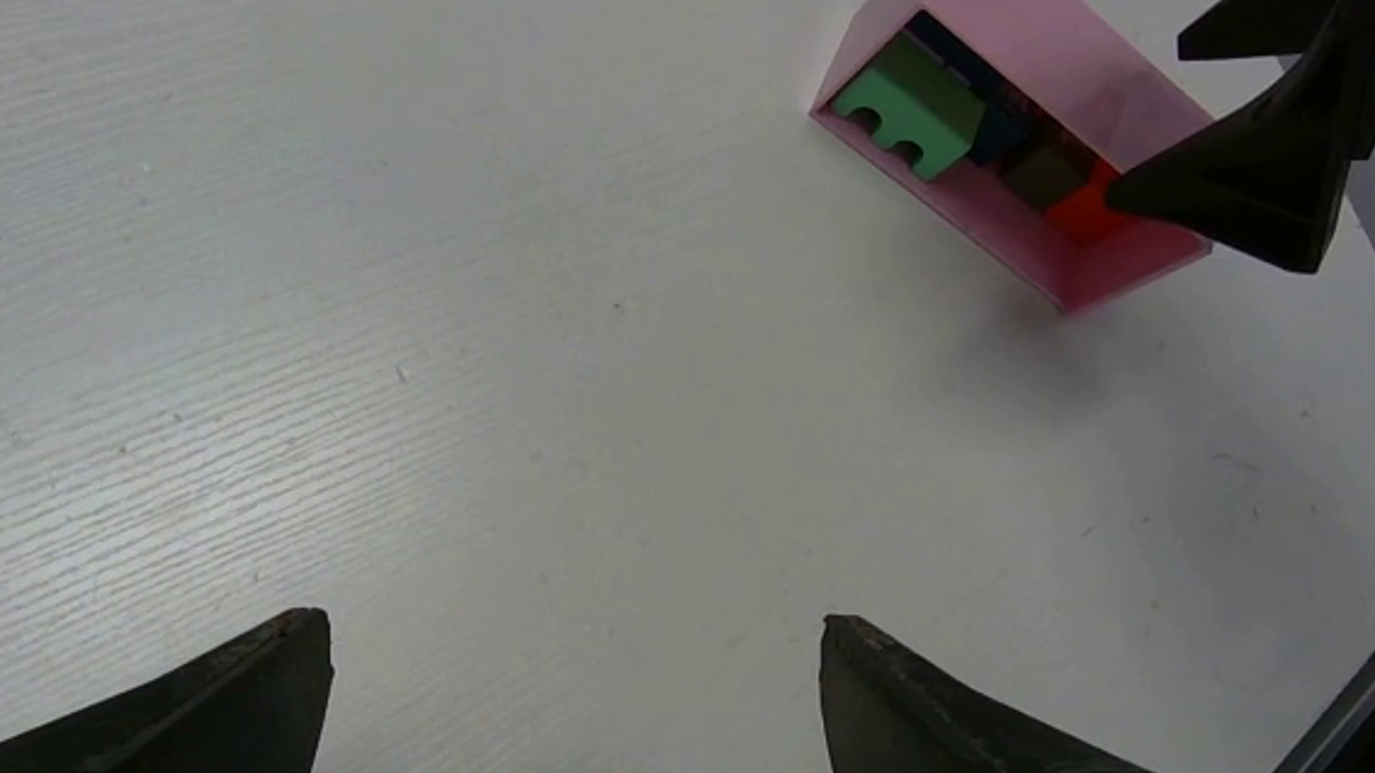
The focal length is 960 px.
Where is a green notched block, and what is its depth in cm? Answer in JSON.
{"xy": [921, 103], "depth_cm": 40.5}
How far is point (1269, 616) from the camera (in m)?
0.491
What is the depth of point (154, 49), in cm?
31.1
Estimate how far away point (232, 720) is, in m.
0.112
